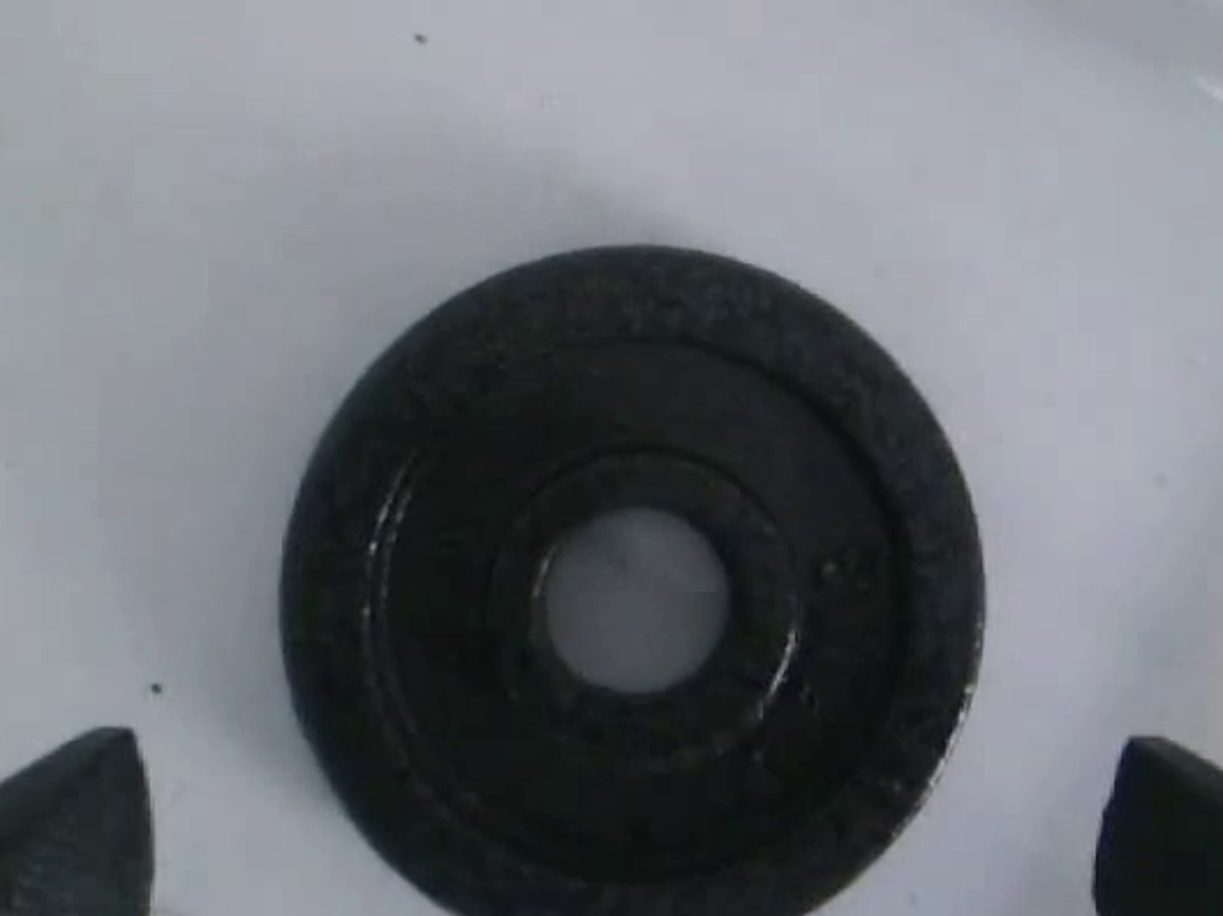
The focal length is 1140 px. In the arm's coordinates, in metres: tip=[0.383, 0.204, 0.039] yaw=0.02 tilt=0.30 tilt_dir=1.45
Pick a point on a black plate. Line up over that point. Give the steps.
Black plate: at (632, 597)
Going straight down, the gripper lands at: (629, 729)
Error right in the image: about 0.000 m
Error up in the image: about 0.017 m
Image right, in the arm's axes = (cos(yaw), sin(yaw)) = (cos(0.02), sin(0.02)) = (1.000, 0.020)
Image up, in the arm's axes = (-sin(yaw), cos(yaw)) = (-0.020, 1.000)
Move = error right * image right + error up * image up = 0.000 * (1.000, 0.020) + 0.017 * (-0.020, 1.000) = (0.000, 0.017) m
Goal = tip + move = (0.383, 0.204) + (0.000, 0.017) = (0.383, 0.221) m
Distance to move = sqrt(0.000^2 + 0.017^2) = 0.017 m
Lined up already (within 0.02 m)? 0.017 < 0.02, so yes
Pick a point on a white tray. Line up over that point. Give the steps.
White tray: at (190, 209)
Going straight down, the gripper lands at: (629, 729)
Error right in the image: about -0.061 m
Error up in the image: about 0.069 m
Image right, in the arm's axes = (cos(yaw), sin(yaw)) = (cos(0.02), sin(0.02)) = (1.000, 0.020)
Image up, in the arm's axes = (-sin(yaw), cos(yaw)) = (-0.020, 1.000)
Move = error right * image right + error up * image up = -0.061 * (1.000, 0.020) + 0.069 * (-0.020, 1.000) = (-0.062, 0.068) m
Goal = tip + move = (0.383, 0.204) + (-0.062, 0.068) = (0.321, 0.272) m
Distance to move = sqrt((-0.062)^2 + 0.068^2) = 0.092 m
Lined up already (within 0.02 m)? 0.092 >= 0.02, so no
